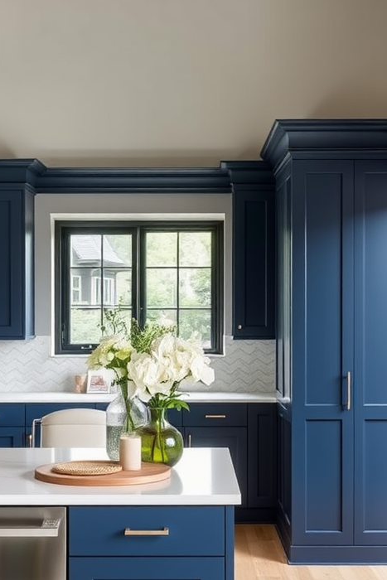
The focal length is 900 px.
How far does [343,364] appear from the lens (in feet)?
17.6

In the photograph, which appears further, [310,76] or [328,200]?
[310,76]

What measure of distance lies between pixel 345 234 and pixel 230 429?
1599 mm

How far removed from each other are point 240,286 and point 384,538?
2.04 m

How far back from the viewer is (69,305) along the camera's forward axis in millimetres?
6818

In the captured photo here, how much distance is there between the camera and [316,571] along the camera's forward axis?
514cm

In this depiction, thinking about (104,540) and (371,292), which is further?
(371,292)

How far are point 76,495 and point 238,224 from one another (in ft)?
12.8

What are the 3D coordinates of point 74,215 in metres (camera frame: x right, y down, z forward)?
(-0.87, -0.55, 6.73)

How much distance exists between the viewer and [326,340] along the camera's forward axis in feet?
17.6

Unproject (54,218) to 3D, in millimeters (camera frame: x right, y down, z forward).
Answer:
(-1035, -525, 6773)

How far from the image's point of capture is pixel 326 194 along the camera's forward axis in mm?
5395

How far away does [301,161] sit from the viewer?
5420mm

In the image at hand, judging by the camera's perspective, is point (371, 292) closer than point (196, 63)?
Yes

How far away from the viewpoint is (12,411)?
6010 mm

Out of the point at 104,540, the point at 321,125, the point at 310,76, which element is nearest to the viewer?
the point at 104,540

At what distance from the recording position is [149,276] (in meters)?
6.84

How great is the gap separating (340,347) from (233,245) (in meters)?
1.39

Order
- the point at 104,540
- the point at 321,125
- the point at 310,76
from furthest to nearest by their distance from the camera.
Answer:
the point at 310,76 → the point at 321,125 → the point at 104,540

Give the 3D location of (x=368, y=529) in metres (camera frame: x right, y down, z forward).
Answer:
(1.05, 1.44, 5.33)

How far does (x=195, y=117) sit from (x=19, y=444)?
271 cm

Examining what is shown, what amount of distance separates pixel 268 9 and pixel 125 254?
2.07 meters

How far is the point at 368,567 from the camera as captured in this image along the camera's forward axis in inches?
207
